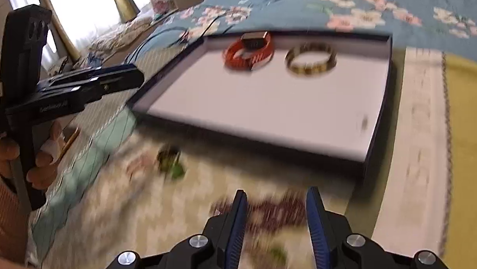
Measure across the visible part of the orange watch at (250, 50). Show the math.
Actual size ≈ 7.2 cm
Endpoints: (226, 66), (271, 38)
Apparent size = √((271 − 226)² + (66 − 38)²) = 53 px
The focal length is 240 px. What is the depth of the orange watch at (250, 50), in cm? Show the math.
Distance = focal length × actual size / apparent size = 240 × 7.2 / 53 = 32.6 cm
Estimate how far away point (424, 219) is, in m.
0.132
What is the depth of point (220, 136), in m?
0.199
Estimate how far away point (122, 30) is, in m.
1.776
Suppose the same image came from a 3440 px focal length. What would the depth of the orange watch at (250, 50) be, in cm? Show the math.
Distance = focal length × actual size / apparent size = 3440 × 7.2 / 53 = 467.3 cm
